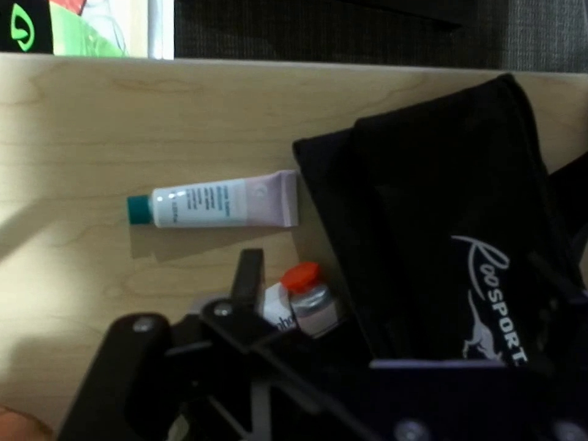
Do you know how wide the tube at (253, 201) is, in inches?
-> 0.7 in.
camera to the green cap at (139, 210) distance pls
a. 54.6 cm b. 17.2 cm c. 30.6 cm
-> b. 17.2 cm
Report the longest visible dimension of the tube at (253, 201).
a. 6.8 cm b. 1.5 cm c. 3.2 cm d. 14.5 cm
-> a. 6.8 cm
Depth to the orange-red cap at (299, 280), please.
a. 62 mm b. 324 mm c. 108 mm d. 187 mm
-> d. 187 mm
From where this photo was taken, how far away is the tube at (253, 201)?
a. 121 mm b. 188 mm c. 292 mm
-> b. 188 mm
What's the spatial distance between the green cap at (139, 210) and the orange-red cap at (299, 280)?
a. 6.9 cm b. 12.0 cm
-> a. 6.9 cm
